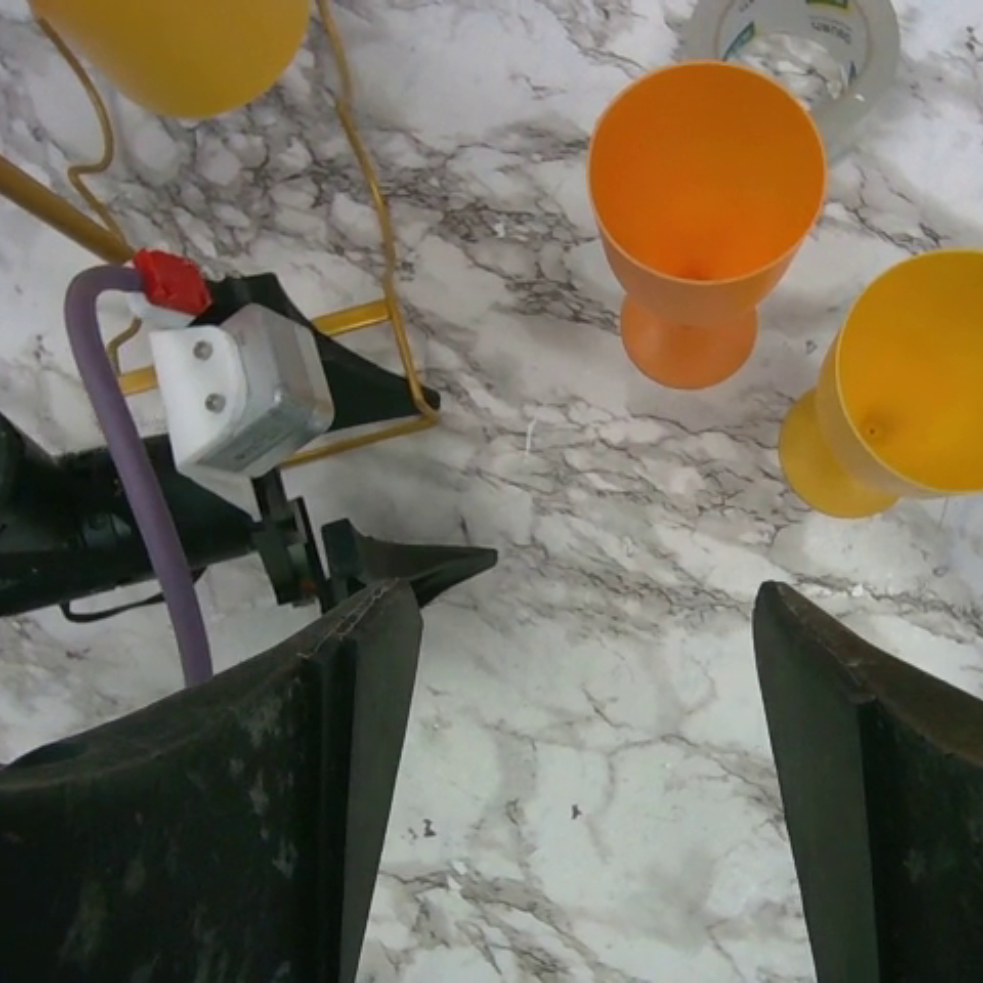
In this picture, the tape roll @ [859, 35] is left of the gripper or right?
right
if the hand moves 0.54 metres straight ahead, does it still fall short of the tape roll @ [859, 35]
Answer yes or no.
no
